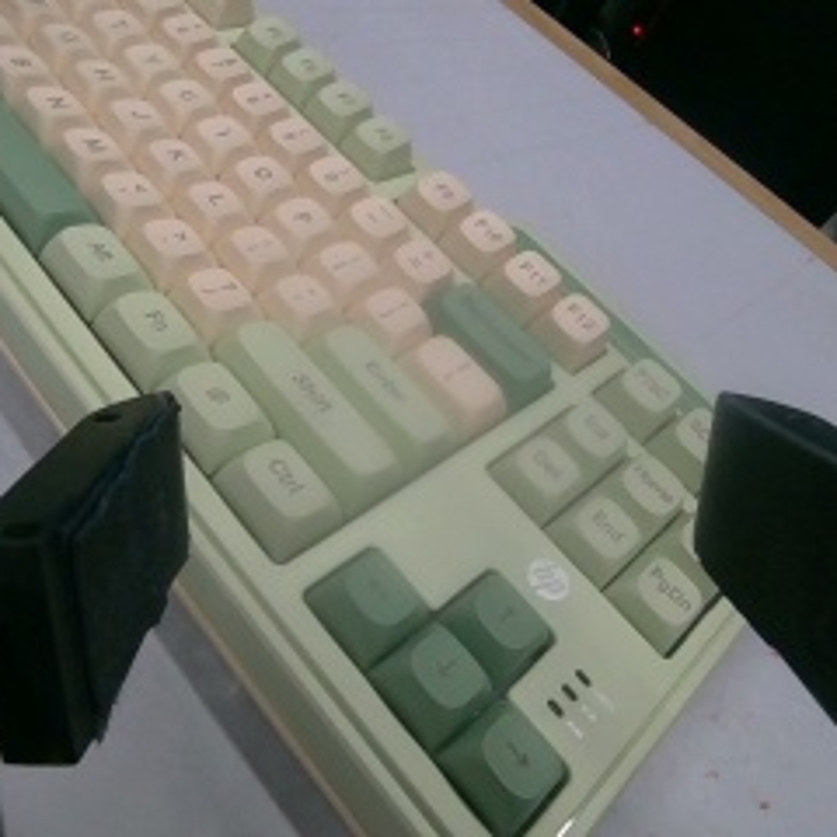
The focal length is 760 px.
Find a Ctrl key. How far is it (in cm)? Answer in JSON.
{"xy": [287, 510], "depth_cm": 14.8}
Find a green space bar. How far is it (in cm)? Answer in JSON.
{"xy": [36, 200], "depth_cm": 17.7}
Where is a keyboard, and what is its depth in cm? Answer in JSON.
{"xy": [200, 235], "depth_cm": 19.4}
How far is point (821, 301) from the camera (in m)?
0.366
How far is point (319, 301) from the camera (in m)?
0.186
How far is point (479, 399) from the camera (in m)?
0.183
